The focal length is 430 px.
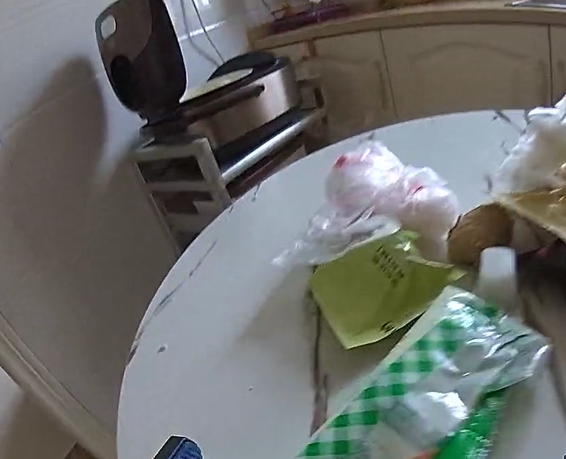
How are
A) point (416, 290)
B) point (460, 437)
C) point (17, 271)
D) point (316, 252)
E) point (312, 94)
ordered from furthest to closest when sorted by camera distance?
point (312, 94), point (17, 271), point (316, 252), point (416, 290), point (460, 437)

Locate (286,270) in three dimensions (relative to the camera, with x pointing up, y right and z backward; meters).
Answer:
(-0.027, 0.002, -0.289)

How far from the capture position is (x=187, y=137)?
2.783 ft

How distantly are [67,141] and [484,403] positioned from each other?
0.965m

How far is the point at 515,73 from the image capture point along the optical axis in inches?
31.69

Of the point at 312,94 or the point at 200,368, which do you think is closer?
the point at 200,368

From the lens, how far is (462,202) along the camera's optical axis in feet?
0.966

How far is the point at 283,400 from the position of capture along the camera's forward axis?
19.8 centimetres

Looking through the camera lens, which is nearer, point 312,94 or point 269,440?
point 269,440

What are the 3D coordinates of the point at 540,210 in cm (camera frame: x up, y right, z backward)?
(1.5, 13.2, -19.8)

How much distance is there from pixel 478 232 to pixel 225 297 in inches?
6.51

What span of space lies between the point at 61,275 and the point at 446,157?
85.7 centimetres

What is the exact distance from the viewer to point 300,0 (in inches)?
45.60

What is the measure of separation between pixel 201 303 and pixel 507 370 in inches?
8.09

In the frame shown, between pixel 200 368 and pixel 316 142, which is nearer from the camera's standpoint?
pixel 200 368

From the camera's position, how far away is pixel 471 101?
2.991ft

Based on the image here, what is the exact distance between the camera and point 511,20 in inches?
29.27

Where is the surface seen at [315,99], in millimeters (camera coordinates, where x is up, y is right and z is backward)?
(331, 69, -1063)

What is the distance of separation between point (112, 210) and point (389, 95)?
0.725m

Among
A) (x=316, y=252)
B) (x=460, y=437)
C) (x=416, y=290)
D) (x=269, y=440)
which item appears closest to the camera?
(x=460, y=437)

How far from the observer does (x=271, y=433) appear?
18.4cm

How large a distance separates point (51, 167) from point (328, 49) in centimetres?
72.7

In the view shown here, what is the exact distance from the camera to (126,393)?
0.244 metres
